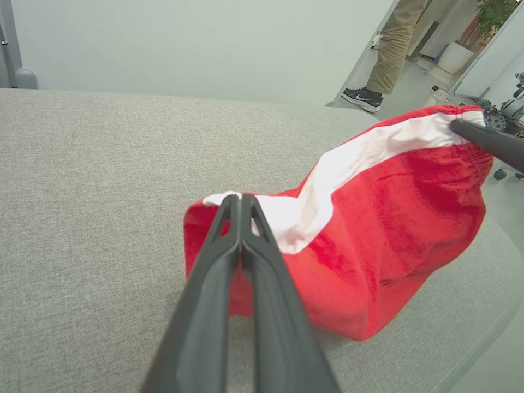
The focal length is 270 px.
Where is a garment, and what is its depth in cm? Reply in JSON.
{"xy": [377, 220], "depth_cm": 21.1}
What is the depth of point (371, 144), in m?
0.216
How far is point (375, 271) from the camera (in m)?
0.189
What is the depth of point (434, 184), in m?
0.213
